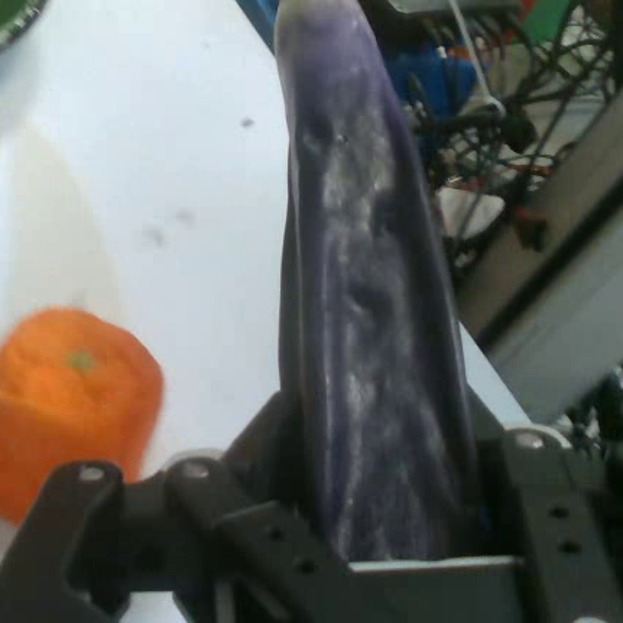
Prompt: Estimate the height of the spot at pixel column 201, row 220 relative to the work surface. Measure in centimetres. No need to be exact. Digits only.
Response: 0

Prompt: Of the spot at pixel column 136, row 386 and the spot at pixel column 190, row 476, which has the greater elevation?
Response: spot at pixel column 190, row 476

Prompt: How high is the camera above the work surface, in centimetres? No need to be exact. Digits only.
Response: 26

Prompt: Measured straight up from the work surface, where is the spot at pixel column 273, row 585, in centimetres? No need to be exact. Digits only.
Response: 17

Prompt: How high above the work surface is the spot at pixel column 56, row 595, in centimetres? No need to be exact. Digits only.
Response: 15

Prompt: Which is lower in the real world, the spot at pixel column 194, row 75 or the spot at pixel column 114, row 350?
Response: spot at pixel column 194, row 75

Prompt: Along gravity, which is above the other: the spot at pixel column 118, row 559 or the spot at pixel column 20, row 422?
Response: spot at pixel column 118, row 559

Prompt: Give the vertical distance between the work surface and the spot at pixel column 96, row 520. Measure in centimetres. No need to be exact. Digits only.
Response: 14

